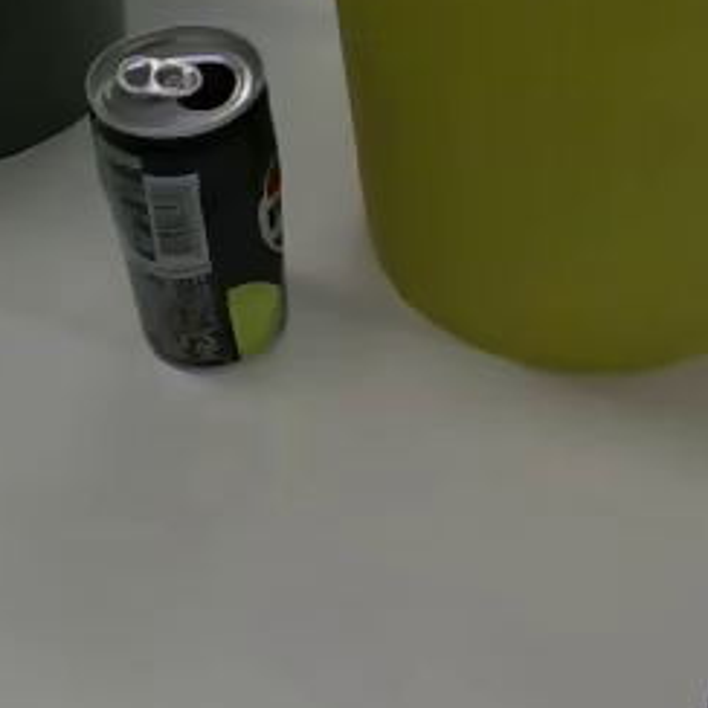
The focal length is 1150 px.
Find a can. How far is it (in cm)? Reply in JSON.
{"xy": [184, 143], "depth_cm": 31.5}
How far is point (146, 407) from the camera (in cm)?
38.0
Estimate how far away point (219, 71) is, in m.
0.33
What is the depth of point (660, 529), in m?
0.34
